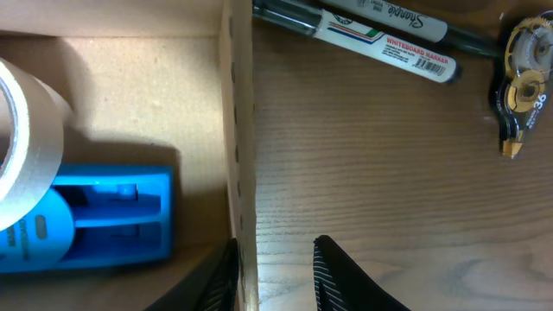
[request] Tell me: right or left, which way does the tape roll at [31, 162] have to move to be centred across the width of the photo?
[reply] right
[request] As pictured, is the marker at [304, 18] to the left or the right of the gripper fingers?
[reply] right
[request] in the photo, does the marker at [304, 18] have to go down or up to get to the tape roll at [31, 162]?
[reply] down
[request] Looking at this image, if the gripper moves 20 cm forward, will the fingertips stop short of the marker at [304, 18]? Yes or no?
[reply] no
